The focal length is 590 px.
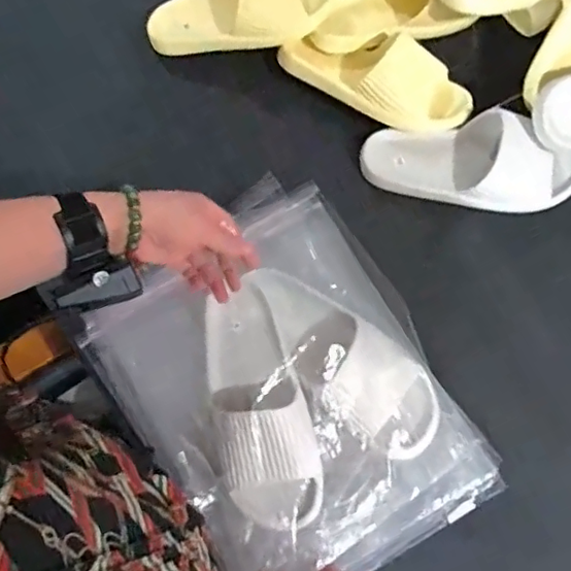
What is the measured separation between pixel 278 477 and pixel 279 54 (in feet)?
1.716

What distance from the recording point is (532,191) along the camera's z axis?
70.2 cm

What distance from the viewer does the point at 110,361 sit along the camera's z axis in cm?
65.2

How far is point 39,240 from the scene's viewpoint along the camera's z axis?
1.550ft

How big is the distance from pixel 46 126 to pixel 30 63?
109mm

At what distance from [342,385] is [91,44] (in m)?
0.827

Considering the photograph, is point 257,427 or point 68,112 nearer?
point 257,427

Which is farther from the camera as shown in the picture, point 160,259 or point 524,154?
point 524,154

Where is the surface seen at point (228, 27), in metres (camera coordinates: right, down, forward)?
(-0.073, -0.327, 0.755)

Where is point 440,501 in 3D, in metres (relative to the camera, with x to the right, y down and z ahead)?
(0.161, 0.224, 0.600)

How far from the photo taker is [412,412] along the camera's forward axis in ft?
2.009

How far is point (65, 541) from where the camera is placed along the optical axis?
272mm

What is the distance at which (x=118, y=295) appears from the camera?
499mm

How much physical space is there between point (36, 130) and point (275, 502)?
82.8 centimetres

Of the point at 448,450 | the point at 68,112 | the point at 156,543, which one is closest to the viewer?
the point at 156,543

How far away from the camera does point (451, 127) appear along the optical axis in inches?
28.72

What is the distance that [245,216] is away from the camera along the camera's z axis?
0.704 meters

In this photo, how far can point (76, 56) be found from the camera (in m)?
1.059

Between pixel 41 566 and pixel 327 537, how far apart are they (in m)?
0.382

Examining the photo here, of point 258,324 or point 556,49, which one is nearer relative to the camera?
point 258,324

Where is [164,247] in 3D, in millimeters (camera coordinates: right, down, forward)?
(-111, -34, 540)

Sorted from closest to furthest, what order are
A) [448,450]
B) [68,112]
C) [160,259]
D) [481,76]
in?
[160,259], [448,450], [481,76], [68,112]

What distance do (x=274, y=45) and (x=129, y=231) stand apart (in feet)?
1.237
